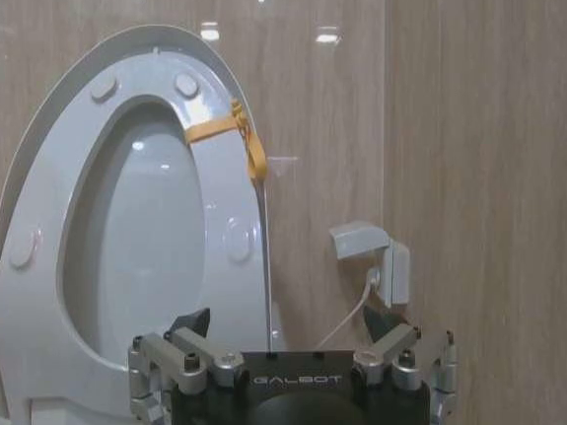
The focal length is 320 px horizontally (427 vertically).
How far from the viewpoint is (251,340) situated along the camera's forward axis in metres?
0.395

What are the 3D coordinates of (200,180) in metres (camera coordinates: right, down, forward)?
(-0.118, -0.034, 0.452)

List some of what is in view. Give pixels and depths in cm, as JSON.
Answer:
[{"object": "lid", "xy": [146, 236], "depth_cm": 49.4}]

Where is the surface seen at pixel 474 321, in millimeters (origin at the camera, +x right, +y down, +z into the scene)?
(266, 114, 442)

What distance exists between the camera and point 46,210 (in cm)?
43.6

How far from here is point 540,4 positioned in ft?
1.133

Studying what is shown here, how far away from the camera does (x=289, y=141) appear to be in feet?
2.534

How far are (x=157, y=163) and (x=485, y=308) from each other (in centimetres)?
50.3

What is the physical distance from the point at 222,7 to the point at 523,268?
0.714 metres

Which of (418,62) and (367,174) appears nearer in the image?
(418,62)

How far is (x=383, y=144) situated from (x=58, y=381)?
2.344ft

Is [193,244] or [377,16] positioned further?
[377,16]

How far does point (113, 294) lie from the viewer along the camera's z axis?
47.9 centimetres

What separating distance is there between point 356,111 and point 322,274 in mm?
306

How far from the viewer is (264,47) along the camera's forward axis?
2.530 ft

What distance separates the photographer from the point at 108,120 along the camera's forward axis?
18.95 inches

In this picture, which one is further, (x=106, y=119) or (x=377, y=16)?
(x=377, y=16)

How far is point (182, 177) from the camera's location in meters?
0.504
